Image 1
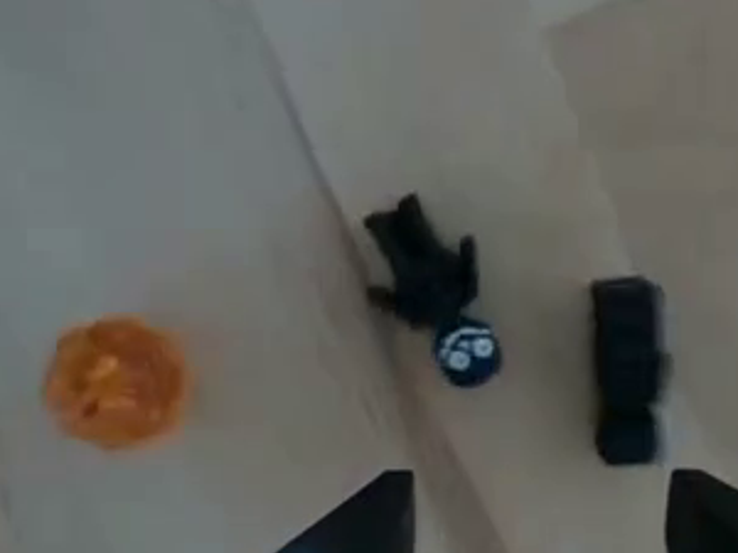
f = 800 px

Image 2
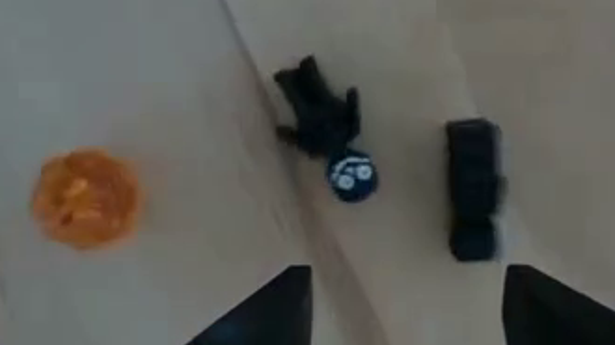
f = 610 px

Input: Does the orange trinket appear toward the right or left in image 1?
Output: left
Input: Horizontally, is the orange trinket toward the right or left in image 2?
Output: left
